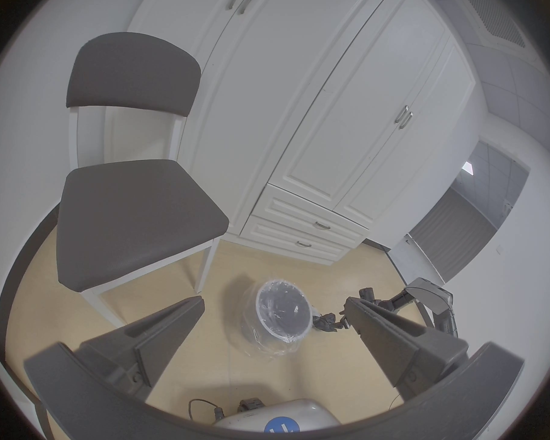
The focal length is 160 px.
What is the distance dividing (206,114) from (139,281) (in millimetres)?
709

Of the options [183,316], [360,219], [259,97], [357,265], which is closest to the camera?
[183,316]

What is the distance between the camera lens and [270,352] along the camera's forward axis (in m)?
0.424

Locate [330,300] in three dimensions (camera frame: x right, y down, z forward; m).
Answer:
(0.378, 0.537, 0.951)

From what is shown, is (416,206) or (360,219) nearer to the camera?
(360,219)

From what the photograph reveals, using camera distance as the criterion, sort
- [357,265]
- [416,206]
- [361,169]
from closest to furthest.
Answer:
1. [361,169]
2. [357,265]
3. [416,206]

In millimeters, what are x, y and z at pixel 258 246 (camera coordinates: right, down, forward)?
(-105, 162, 965)

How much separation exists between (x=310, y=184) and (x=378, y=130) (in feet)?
1.334

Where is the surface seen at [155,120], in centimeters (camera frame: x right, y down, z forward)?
(-45.3, -38.1, 44.2)

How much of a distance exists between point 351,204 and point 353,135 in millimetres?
379

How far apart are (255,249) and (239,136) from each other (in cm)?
66.2

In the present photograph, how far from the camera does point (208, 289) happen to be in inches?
25.36

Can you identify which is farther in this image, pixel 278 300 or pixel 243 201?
pixel 243 201

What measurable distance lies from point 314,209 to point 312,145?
1.079 feet

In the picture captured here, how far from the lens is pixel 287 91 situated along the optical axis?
1.507 ft

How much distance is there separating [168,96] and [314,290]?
1.175 m

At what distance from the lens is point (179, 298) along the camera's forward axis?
21.42 inches

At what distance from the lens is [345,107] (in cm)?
50.4

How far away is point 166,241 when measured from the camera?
0.263m

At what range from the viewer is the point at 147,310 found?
436 millimetres

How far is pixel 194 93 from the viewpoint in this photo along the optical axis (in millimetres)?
381

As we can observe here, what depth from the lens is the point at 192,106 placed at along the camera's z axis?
1.468ft
